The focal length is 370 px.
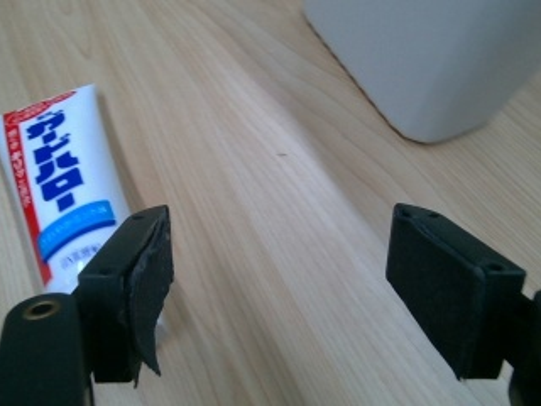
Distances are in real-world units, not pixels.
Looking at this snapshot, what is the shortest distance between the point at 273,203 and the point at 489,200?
0.374 ft

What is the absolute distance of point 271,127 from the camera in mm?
213

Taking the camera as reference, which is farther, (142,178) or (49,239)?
(142,178)

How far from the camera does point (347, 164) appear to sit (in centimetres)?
20.4

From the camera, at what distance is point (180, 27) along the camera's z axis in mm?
250

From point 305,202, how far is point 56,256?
0.117 meters

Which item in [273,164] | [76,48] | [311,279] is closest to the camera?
[311,279]

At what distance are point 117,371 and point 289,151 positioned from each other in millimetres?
156

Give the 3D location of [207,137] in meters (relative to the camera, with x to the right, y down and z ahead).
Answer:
(-0.036, -0.037, 0.207)

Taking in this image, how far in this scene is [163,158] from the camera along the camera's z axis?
0.199 meters

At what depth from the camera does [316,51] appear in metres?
0.245

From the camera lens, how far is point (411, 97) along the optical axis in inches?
7.36

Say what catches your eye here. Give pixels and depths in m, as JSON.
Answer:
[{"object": "toothpaste tube", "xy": [56, 192], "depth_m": 0.151}]

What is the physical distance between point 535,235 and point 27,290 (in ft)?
0.808

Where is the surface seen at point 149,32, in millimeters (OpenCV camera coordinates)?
(-83, -116, 246)

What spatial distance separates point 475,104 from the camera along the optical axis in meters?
0.178

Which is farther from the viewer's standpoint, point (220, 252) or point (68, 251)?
point (220, 252)

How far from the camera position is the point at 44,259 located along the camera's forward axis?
141mm
